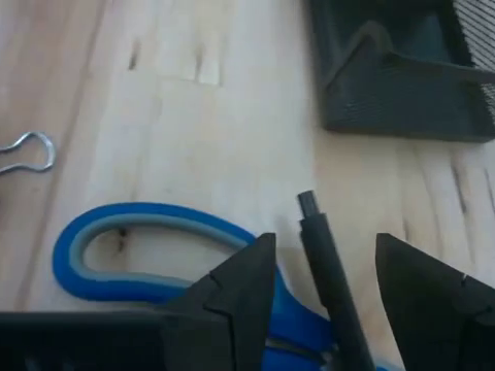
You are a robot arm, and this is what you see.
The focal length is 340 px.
<question>Need the left-right offset of the blue handle wrt the fingertips.</question>
<answer>left by 9 millimeters</answer>
<question>Homework: in the wrist camera image, how far above or below the gripper axis is the blue handle?</question>
<answer>down by 26 millimeters</answer>
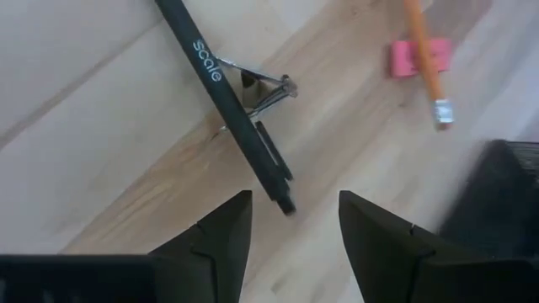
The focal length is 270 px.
<question>Need the left-right offset of the pink eraser wrt the fingertips.</question>
<answer>right by 68 millimeters</answer>
<question>Homework: in the wrist camera image, how far above or below the gripper axis is the pink eraser?</question>
<answer>up by 57 millimeters</answer>
